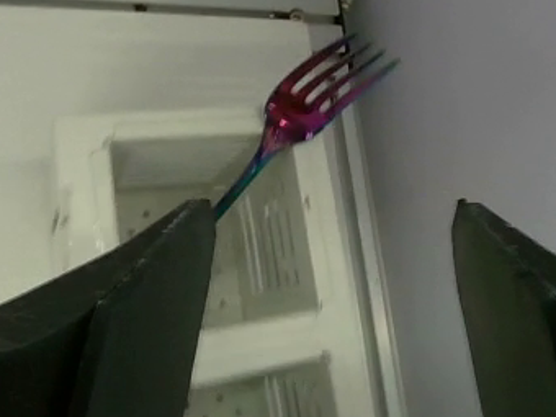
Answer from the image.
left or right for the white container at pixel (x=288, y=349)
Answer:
Should be left.
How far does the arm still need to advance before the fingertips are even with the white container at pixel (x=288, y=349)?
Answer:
Roughly 0.6 inches.
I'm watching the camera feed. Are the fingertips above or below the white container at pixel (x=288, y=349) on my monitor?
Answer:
In the photo, the fingertips are above the white container at pixel (x=288, y=349).
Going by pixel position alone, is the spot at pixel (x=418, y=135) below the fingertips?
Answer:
No.
